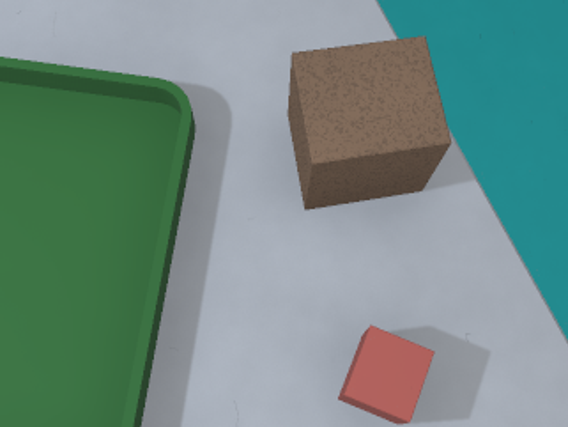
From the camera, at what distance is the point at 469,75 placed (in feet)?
4.271

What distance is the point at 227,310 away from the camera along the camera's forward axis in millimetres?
465

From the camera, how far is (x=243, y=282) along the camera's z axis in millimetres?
469

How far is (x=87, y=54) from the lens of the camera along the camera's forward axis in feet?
1.651

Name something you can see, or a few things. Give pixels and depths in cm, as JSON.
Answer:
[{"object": "block", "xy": [386, 376], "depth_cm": 41.6}, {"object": "box", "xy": [365, 121], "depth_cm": 40.4}, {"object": "tray", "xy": [0, 277], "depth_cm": 46.4}]

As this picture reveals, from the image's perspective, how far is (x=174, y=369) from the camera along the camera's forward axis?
1.496 feet

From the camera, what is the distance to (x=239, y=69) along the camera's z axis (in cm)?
50.3

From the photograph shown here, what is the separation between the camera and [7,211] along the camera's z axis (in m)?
0.474
